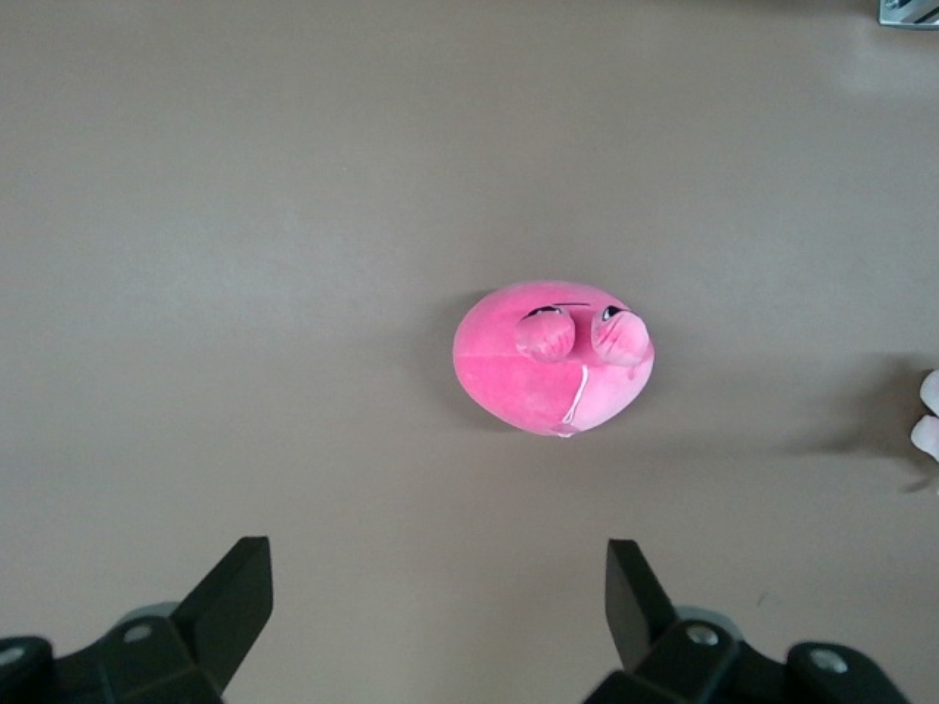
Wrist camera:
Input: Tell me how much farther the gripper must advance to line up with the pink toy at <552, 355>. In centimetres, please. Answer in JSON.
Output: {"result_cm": 28.4}
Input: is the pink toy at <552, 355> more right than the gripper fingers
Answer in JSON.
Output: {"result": true}
